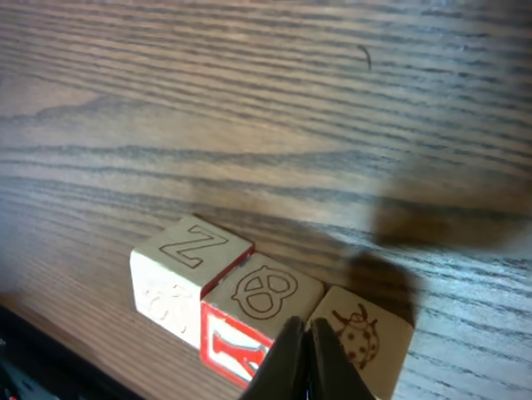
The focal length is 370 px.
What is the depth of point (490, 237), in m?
0.09
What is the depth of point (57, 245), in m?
0.21
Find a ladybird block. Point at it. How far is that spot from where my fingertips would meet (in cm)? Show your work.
Where the fingertips would meet: at (305, 337), depth ≈ 9.5 cm
Ladybird block: at (372, 332), depth ≈ 11.0 cm
Ahead = object depth - fingertip depth = 11.0 - 9.5 = 1.5 cm
Right of the fingertips ≈ 2.0 cm
Down from the fingertips ≈ 0.4 cm
Total distance = sqrt(ahead^2 + right^2 + down^2) = sqrt(1.5^2 + 2.0^2 + 0.4^2) = 2.5 cm
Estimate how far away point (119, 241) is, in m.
0.18
